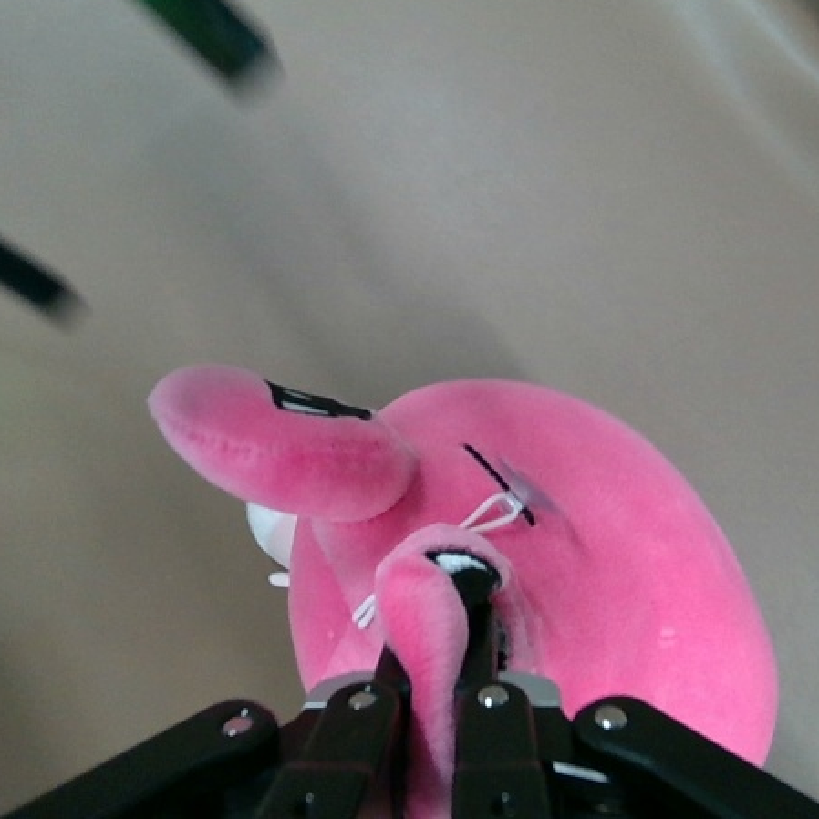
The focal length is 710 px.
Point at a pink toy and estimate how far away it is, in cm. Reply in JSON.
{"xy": [622, 599], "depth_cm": 17.8}
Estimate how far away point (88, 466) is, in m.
0.647
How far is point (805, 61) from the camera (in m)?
0.563
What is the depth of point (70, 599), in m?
0.624
